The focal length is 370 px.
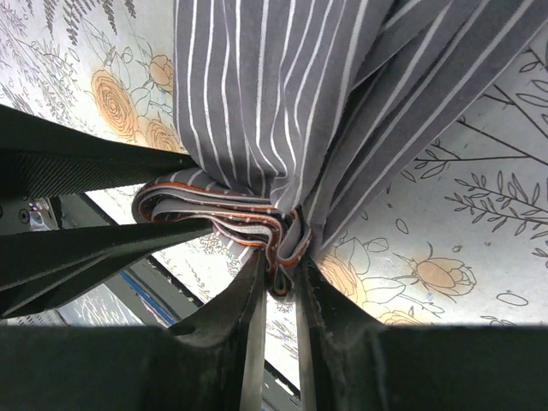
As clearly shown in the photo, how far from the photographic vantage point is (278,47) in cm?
10.3

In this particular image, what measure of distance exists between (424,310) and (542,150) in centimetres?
7.3

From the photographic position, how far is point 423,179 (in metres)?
0.111

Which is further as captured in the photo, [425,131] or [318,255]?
[318,255]

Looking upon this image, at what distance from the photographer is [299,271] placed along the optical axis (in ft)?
0.400

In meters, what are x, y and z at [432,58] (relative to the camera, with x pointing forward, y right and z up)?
(0.085, 0.037, 0.034)

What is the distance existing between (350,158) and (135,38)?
0.118 m

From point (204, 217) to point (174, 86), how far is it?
50 millimetres

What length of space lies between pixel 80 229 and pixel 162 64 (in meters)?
0.082

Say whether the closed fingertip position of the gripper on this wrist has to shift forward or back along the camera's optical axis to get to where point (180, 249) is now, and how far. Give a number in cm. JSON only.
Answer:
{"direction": "forward", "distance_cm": 9.4}

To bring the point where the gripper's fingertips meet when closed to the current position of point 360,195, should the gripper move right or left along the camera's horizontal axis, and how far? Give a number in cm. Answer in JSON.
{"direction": "right", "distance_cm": 2.4}

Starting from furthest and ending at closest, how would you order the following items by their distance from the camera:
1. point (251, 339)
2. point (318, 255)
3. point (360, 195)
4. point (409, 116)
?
point (318, 255), point (360, 195), point (409, 116), point (251, 339)

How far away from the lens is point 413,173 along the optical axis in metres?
0.112

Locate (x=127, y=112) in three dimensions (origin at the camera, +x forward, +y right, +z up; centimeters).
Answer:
(20.0, -7.8, 5.0)

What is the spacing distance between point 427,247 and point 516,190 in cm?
3.4

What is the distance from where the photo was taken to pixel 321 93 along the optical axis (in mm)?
95

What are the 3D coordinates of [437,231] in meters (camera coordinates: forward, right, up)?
(0.117, 0.053, -0.008)

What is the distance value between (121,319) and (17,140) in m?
0.365

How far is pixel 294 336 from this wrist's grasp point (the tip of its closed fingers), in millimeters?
80

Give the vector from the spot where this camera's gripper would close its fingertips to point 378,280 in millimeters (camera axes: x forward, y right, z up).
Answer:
(-5, 38, -9)

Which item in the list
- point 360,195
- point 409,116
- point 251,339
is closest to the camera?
point 251,339

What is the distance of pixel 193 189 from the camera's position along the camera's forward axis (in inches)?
5.38

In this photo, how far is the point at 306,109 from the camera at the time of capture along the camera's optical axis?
101 millimetres

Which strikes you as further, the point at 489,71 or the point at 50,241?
the point at 50,241

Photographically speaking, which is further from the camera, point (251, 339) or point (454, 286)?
point (454, 286)

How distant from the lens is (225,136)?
131mm

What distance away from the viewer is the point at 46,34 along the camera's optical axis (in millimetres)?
214
